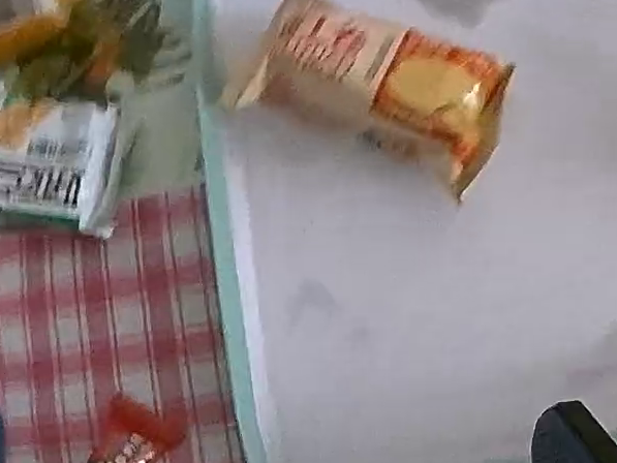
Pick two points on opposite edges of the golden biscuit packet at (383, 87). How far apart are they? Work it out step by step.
Actual size ≈ 9.2 cm
Edge pixels: (264, 38), (498, 136)
Apparent size = √((498 − 264)² + (136 − 38)²) = 254 px
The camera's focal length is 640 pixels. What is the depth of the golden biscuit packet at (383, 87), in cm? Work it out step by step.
Depth = focal length × actual size / apparent size = 640 × 9.2 / 254 = 23.2 cm
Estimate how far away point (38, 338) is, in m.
0.246
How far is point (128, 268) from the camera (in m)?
0.250
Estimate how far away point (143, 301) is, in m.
0.244
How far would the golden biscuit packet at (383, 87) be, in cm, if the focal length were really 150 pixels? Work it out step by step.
Depth = focal length × actual size / apparent size = 150 × 9.2 / 254 = 5.4 cm
